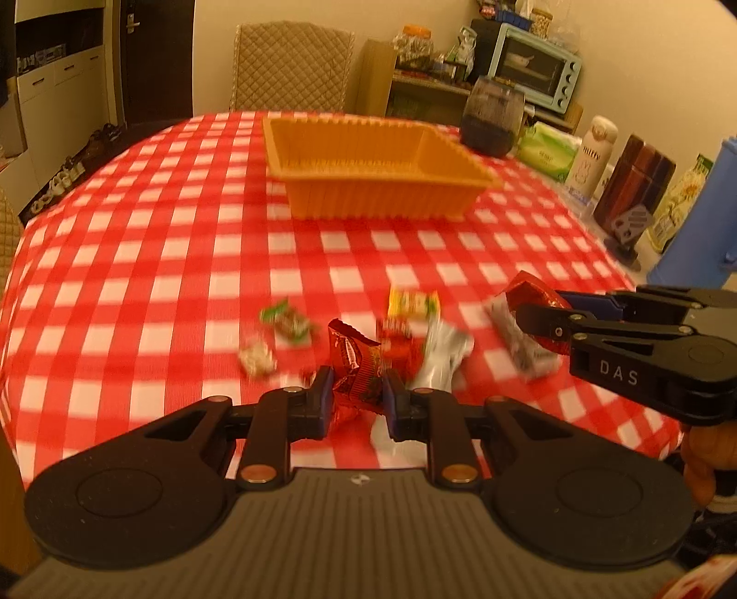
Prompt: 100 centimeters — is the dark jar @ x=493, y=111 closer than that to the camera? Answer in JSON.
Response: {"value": true}

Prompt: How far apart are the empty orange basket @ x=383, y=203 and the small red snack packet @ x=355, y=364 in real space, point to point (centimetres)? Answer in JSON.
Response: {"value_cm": 26.2}

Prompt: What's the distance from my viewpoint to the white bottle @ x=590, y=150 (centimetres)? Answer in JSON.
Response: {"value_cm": 52.5}

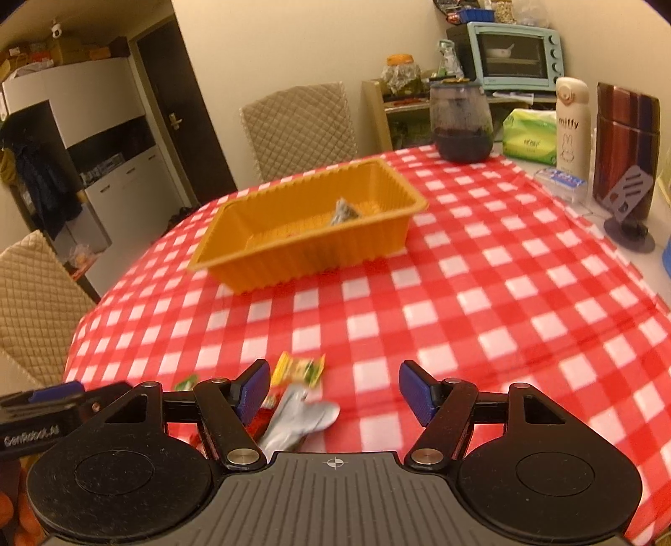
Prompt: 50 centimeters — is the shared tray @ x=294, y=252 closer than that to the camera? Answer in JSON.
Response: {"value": true}

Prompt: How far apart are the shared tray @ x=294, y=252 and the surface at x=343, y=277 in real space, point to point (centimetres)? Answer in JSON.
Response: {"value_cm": 6.3}

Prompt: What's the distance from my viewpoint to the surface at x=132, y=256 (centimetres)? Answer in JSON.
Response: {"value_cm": 217.3}

